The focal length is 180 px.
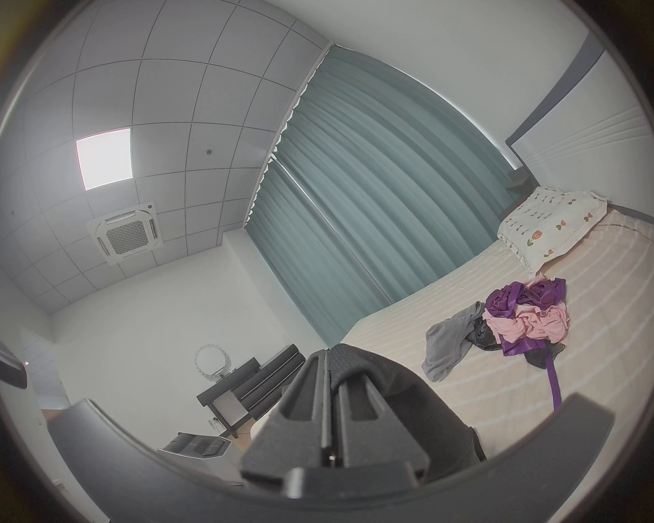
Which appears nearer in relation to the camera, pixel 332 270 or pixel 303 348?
pixel 332 270

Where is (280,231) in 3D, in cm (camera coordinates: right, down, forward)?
(-71.6, -47.4, 270.4)

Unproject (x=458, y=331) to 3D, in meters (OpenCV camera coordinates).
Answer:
(0.433, 0.228, 0.472)

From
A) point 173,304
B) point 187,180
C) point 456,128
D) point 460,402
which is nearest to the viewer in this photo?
point 460,402

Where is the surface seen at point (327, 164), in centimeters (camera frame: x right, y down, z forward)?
(1.2, -110.0, 183.7)

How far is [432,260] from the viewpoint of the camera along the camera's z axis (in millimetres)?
1510

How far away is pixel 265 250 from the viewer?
3.152 metres

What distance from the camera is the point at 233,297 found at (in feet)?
9.575

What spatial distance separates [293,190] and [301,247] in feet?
2.652

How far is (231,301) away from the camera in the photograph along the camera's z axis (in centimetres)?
286.9

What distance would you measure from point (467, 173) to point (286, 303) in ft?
9.963

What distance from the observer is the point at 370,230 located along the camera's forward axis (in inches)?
71.09

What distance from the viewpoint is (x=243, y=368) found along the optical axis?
2.120 m

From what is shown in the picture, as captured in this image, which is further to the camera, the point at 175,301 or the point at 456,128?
the point at 175,301

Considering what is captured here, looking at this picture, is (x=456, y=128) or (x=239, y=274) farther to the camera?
(x=239, y=274)

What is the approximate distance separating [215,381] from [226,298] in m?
1.401

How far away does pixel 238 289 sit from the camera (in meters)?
3.044

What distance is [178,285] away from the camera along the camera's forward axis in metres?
2.510

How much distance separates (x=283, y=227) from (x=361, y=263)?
4.421ft

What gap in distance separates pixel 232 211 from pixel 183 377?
2.790 metres

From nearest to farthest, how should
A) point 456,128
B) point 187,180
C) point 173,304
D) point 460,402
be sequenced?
point 460,402 < point 456,128 < point 187,180 < point 173,304

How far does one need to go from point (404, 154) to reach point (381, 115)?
455mm

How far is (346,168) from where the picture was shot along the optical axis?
67.73 inches
